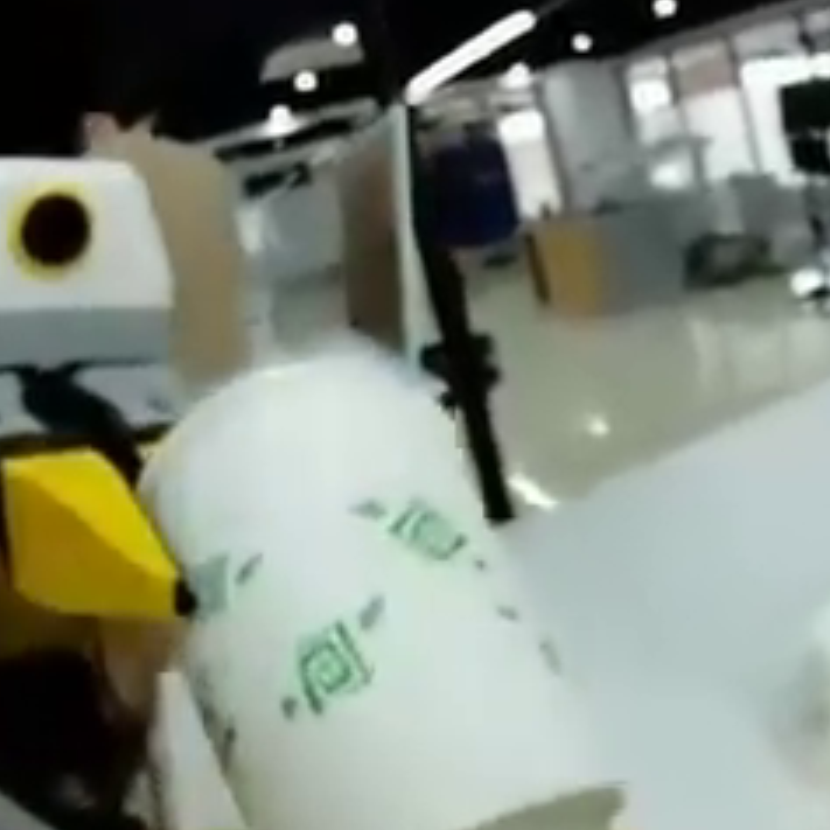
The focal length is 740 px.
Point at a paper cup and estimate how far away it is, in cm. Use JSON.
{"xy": [390, 712], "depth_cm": 9.8}
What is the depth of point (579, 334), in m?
4.938
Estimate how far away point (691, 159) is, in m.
4.860
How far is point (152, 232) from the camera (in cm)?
20.9
